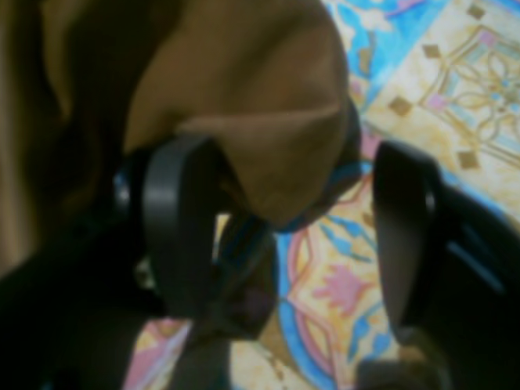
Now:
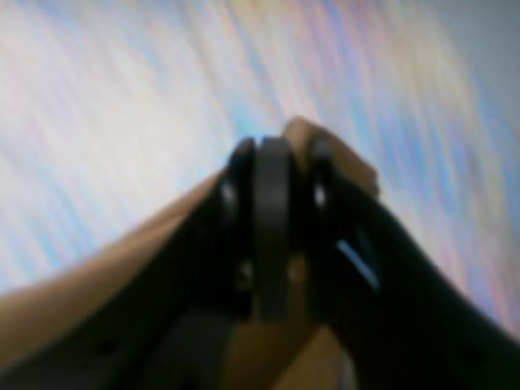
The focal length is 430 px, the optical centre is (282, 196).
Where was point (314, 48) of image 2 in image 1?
out of view
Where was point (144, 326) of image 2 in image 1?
on the gripper
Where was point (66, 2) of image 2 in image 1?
out of view
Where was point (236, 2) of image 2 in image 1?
out of view
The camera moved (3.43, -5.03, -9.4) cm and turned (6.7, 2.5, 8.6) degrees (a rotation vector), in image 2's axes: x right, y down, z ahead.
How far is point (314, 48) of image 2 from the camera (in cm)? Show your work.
Match in image 1: out of view, so can't triangulate
Depth ≈ 36.4 cm
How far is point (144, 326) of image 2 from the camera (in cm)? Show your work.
Match in image 1: it moves with the camera, so can't triangulate
Depth ≈ 6.2 cm
